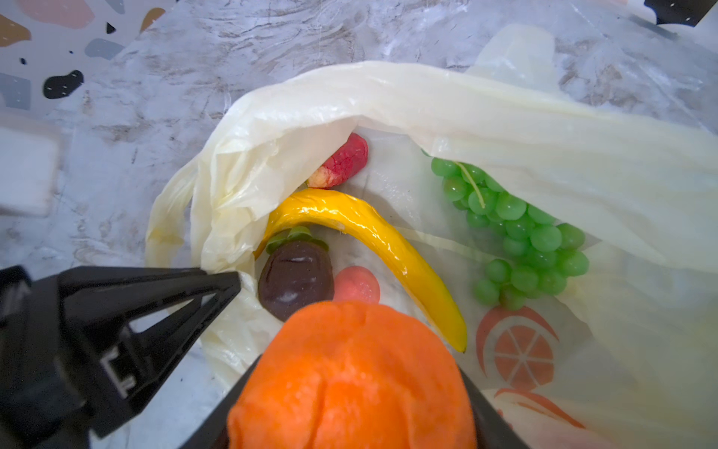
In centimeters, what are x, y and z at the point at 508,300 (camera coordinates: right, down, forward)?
(12.3, 5.7, 20.0)

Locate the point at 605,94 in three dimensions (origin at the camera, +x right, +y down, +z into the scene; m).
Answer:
(0.257, -0.122, 0.256)

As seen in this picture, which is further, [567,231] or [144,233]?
[144,233]

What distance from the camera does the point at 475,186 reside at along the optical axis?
7.07 inches

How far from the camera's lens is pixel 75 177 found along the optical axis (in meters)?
0.266

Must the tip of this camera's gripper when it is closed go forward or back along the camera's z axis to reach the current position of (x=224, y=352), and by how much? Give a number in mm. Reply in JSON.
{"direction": "forward", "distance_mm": 71}

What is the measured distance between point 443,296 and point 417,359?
134 millimetres

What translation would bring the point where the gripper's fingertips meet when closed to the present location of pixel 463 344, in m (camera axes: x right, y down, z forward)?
(0.080, 0.032, 0.090)

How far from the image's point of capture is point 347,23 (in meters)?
0.297

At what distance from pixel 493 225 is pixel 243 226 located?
7.64 inches

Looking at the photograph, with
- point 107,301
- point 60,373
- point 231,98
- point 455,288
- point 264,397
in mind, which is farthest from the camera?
point 231,98

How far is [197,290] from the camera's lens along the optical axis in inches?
5.87

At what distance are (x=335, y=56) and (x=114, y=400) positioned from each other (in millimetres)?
318

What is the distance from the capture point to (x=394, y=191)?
0.795 feet

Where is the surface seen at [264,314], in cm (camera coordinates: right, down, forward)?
(-6.1, 5.8, 17.1)

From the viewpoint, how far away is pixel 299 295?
0.559 ft

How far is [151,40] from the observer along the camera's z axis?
0.308 m

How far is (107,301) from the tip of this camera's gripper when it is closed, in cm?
11.5

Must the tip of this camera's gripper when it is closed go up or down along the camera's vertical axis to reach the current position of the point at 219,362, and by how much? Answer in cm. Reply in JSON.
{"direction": "down", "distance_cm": 3.5}

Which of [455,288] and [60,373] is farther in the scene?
[455,288]

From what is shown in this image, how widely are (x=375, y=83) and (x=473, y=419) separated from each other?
0.393 ft

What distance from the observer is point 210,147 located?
0.423ft

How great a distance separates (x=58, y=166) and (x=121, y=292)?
0.887 ft

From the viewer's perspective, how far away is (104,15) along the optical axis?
0.327 metres

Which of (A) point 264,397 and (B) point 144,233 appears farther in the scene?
(B) point 144,233

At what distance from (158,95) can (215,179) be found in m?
0.238

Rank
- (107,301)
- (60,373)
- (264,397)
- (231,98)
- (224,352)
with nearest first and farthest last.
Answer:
(264,397) → (60,373) → (107,301) → (224,352) → (231,98)
